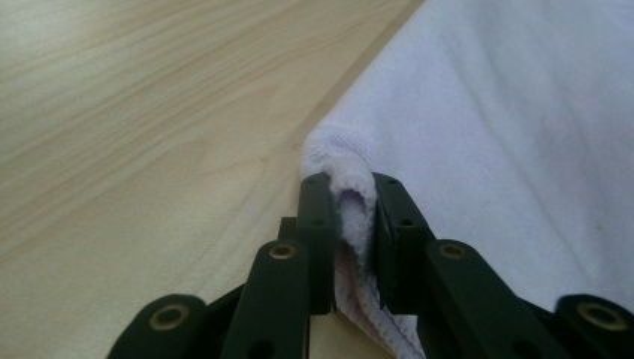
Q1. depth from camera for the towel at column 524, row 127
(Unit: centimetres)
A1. roughly 16.8 cm

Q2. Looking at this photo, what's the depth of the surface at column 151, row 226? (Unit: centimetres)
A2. roughly 10.2 cm

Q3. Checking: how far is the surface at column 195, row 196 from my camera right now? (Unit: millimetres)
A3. roughly 111 mm

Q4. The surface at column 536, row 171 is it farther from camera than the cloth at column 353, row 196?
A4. yes

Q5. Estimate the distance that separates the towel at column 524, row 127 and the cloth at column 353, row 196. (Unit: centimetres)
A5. roughly 12.6 cm

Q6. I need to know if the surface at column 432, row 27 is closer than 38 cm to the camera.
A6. yes

